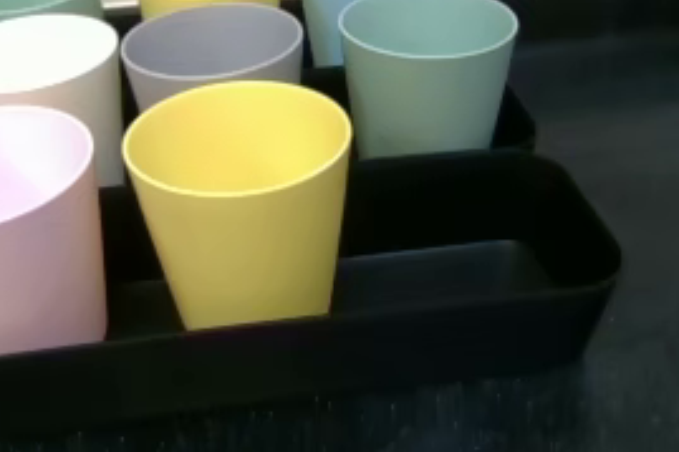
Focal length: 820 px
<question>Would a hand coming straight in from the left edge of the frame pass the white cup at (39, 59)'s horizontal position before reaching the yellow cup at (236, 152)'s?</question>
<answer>yes</answer>
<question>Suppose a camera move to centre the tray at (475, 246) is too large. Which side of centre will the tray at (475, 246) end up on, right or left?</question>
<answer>left</answer>
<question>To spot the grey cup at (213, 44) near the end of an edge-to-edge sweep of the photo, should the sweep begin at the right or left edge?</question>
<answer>right</answer>
